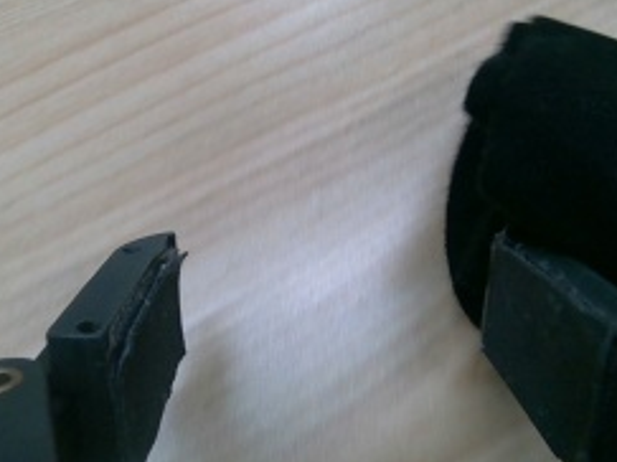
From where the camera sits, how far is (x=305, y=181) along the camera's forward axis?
0.458 feet

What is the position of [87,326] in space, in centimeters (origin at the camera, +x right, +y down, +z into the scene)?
(-2.6, 1.1, 6.3)

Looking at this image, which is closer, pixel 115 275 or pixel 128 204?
pixel 115 275

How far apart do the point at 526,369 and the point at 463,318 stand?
0.132 feet

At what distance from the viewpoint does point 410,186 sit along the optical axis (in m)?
0.139

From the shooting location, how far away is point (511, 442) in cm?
11.4

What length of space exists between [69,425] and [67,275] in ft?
0.237

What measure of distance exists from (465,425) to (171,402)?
62 millimetres

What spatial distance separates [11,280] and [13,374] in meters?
0.077

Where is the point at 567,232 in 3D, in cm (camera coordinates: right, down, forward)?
(4.0, 0.0, 8.8)

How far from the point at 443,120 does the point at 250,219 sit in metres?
0.058

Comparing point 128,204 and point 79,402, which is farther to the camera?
point 128,204

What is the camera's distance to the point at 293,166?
0.141 metres

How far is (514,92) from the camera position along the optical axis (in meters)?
0.090

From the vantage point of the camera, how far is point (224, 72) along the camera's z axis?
15.4 centimetres

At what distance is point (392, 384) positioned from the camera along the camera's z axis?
11.8 cm

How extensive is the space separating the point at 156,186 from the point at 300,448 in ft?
0.235

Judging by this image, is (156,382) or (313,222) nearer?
(156,382)

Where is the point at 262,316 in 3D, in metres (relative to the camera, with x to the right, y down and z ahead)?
(-0.011, 0.019, 0.124)

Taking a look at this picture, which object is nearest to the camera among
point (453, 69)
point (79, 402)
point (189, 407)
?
point (79, 402)

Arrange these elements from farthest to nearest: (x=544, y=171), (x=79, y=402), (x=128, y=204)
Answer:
(x=128, y=204) → (x=544, y=171) → (x=79, y=402)

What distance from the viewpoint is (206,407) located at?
0.115 m

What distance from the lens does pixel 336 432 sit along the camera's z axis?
0.114 metres
